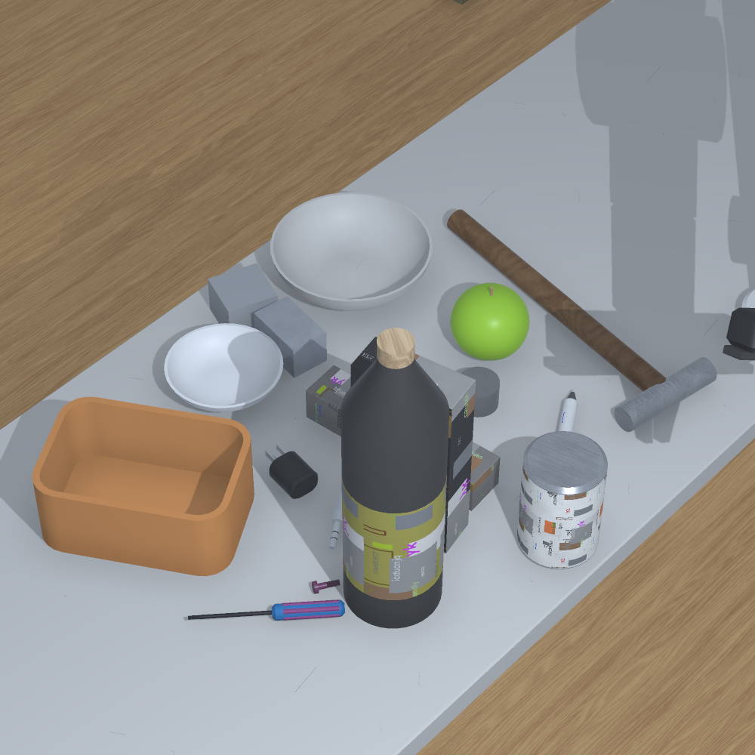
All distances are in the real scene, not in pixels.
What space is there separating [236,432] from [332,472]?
0.112 metres

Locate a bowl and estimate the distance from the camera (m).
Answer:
[223, 367], 2.022 m

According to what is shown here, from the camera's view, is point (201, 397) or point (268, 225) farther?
point (268, 225)

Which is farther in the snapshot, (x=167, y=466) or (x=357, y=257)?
(x=357, y=257)

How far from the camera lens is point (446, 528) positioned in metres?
1.839

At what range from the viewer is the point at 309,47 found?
3827 millimetres

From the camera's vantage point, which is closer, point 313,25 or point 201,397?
point 201,397

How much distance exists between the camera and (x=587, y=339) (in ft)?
6.673

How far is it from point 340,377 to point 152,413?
0.630 feet

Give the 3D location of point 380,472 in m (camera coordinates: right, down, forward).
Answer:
(0.003, 0.076, 1.660)

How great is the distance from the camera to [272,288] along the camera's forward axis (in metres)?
2.047

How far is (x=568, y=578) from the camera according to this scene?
184.5cm

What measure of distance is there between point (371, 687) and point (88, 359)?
5.219 feet

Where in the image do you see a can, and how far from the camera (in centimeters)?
(561,499), 178.0 centimeters

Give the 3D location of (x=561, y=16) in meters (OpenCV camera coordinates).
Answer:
(0.347, -0.681, 3.895)

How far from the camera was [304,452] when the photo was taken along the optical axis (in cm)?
195.0

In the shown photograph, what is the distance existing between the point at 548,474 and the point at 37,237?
1.849 meters

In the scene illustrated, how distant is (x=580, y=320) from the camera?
204.1 centimetres

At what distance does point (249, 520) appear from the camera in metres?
1.891
